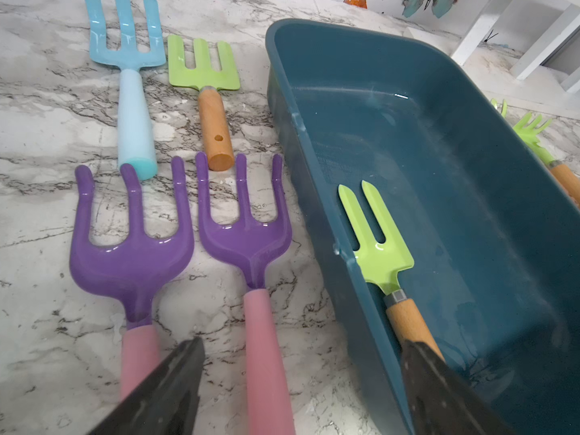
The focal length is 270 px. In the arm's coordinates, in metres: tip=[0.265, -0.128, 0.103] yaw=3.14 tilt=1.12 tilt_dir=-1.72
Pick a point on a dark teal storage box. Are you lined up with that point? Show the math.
Dark teal storage box: pixel (496, 223)
Spot straight below the gripper: (263, 372)
Offset right in the image ≈ 0.242 m
Offset up in the image ≈ 0.134 m
Image right, in the arm's axes = (cos(yaw), sin(yaw)) = (cos(3.14), sin(3.14)) = (-1.000, 0.002)
Image up, in the arm's axes = (-sin(yaw), cos(yaw)) = (-0.002, -1.000)
Move = offset right × image right + offset up × image up = 0.242 × (-1.000, 0.002) + 0.134 × (-0.002, -1.000) = (-0.242, -0.134) m
Target = tip + move = (0.265, -0.128) + (-0.242, -0.134) = (0.023, -0.262) m
Distance to move = √((-0.242)² + (-0.134)²) = 0.277 m
Lined up (within 0.02 m)? 0.277 ≥ 0.02, so no
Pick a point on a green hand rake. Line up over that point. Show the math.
Green hand rake: pixel (370, 242)
Spot straight below the gripper: (263, 372)
Offset right in the image ≈ 0.086 m
Offset up in the image ≈ 0.092 m
Image right, in the arm's axes = (cos(yaw), sin(yaw)) = (cos(3.14), sin(3.14)) = (-1.000, 0.002)
Image up, in the arm's axes = (-sin(yaw), cos(yaw)) = (-0.002, -1.000)
Move = offset right × image right + offset up × image up = 0.086 × (-1.000, 0.002) + 0.092 × (-0.002, -1.000) = (-0.086, -0.092) m
Target = tip + move = (0.265, -0.128) + (-0.086, -0.092) = (0.179, -0.220) m
Distance to move = √((-0.086)² + (-0.092)²) = 0.126 m
Lined up already (within 0.02 m)? 0.126 ≥ 0.02, so no
